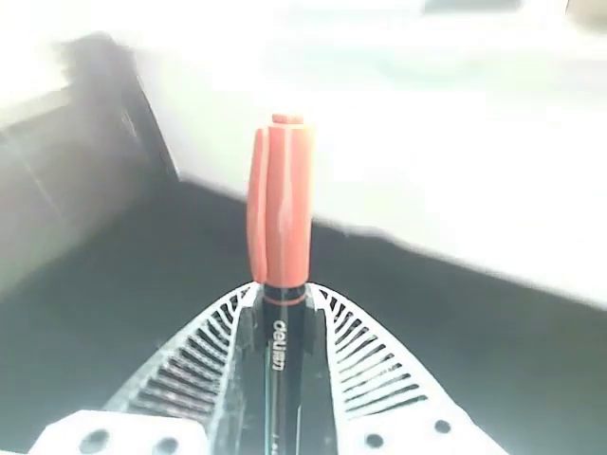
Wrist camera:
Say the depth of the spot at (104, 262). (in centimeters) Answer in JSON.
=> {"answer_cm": 64.2}
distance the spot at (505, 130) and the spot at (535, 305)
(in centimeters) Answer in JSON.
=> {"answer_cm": 20.4}
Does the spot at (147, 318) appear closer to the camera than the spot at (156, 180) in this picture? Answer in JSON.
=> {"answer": true}
